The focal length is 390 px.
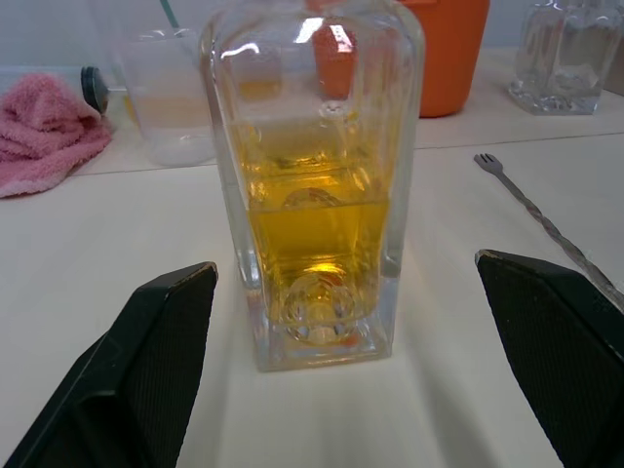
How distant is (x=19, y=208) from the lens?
0.260 meters

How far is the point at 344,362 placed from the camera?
14.4cm

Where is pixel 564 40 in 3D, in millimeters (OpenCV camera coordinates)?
(217, -165, 323)

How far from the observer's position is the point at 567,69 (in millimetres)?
333

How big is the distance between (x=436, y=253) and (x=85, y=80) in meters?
0.328

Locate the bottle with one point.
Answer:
[312, 195]

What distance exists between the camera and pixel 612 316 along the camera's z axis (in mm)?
63

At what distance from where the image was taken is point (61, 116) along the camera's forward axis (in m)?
0.307

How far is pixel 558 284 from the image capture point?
7.2cm

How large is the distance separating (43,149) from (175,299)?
1.013 ft

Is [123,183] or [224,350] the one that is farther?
[123,183]

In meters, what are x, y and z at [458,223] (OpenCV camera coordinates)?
(0.084, -0.005, 0.219)

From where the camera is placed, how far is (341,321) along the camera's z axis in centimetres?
14.2

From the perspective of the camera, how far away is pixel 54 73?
12.95 inches

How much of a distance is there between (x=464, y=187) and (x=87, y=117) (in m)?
0.319

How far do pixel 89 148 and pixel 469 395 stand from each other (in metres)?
0.333

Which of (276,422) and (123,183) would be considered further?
(123,183)

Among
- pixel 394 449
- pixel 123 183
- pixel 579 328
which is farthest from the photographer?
pixel 123 183
